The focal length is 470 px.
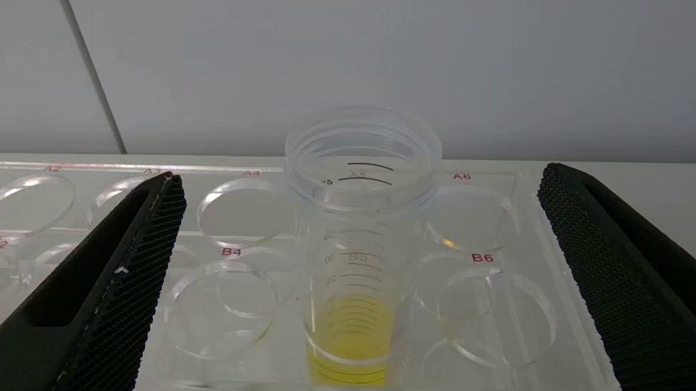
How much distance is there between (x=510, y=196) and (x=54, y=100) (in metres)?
0.27

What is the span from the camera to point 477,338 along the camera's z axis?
0.606 ft

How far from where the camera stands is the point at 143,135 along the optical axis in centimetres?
28.8

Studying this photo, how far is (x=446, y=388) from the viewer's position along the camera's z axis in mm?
170

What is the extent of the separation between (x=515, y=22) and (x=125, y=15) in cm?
19.9

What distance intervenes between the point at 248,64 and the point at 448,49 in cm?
10.8

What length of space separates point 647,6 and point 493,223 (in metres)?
0.13

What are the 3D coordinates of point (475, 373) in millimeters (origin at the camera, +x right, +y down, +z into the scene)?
(47, 66, 174)

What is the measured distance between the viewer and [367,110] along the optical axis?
10.69 inches

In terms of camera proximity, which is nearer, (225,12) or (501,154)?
(225,12)

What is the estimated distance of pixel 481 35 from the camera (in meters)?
0.25

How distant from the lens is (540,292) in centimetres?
20.8

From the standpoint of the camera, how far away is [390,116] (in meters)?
0.27

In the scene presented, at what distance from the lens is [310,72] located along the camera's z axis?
26.1cm

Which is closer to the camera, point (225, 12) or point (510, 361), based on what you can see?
point (510, 361)

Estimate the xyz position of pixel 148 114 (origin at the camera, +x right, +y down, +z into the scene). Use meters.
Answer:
(-0.120, -0.049, 0.278)

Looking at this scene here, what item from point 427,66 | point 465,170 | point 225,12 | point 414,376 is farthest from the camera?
point 465,170

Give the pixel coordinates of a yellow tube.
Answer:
[357, 283]
